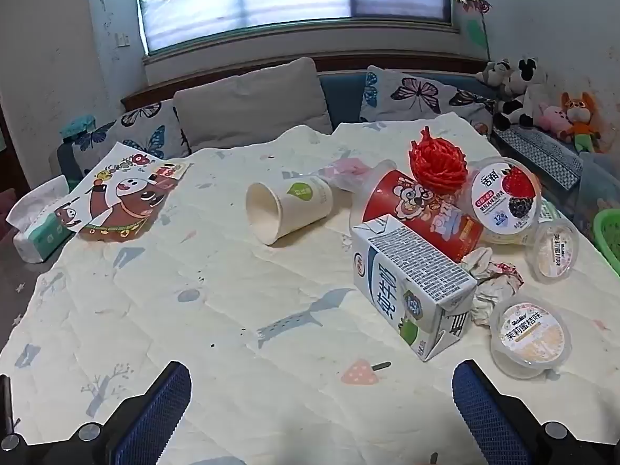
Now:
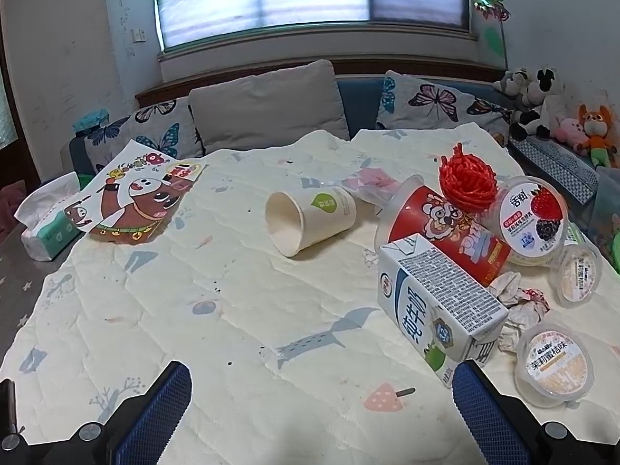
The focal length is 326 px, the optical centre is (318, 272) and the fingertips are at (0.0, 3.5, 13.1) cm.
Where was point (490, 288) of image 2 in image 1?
[462, 263]
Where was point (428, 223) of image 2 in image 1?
[399, 204]
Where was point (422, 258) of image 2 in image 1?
[392, 236]
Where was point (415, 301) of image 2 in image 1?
[386, 277]
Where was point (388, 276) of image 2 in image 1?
[360, 255]
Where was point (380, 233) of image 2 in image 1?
[353, 217]
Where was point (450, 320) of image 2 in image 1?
[418, 291]
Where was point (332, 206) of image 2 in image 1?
[308, 194]
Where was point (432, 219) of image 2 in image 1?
[403, 201]
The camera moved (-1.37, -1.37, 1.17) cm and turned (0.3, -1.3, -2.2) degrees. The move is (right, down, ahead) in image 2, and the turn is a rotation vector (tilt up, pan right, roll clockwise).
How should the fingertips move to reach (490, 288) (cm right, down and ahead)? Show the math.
In image 1: (462, 263)
Lens distortion: too large to triangulate
Estimated depth ≈ 23.5 cm
Right of the camera ≈ 13.7 cm
Down from the camera ≈ 1.3 cm
From the fingertips = (right, down, depth) - fingertips = (13.7, 1.3, 23.5) - (0.0, 3.5, 13.1) = (13.7, -2.2, 10.4) cm
Between the fingers? no
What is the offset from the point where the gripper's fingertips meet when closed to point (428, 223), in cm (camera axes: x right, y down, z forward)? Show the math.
In image 1: (399, 204)
Lens distortion: too large to triangulate
Estimated depth ≈ 26.9 cm
Right of the camera ≈ 9.5 cm
Down from the camera ≈ -4.3 cm
From the fingertips = (right, down, depth) - fingertips = (9.5, -4.3, 26.9) - (0.0, 3.5, 13.1) = (9.5, -7.8, 13.8) cm
Between the fingers? no
